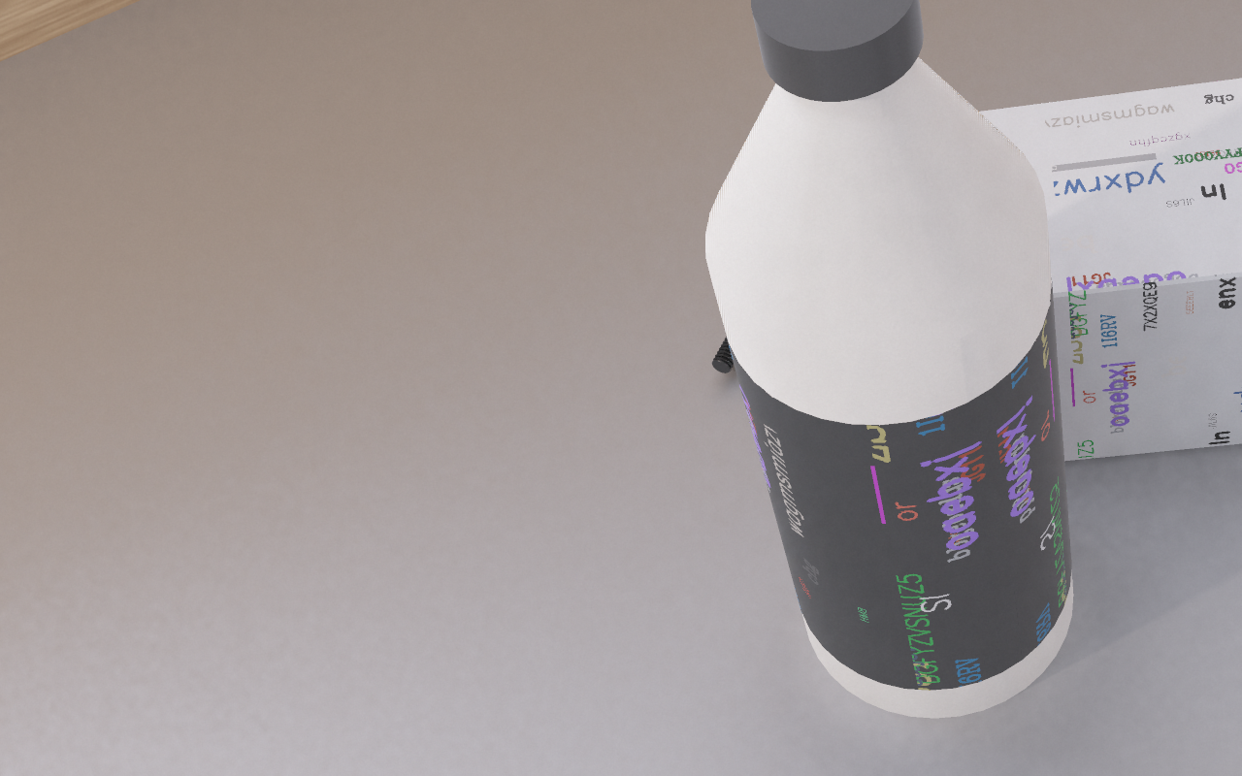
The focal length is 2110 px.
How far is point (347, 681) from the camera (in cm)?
57.1
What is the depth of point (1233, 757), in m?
0.507
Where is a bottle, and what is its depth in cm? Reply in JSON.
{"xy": [898, 362], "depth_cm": 41.1}
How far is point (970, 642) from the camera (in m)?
0.500
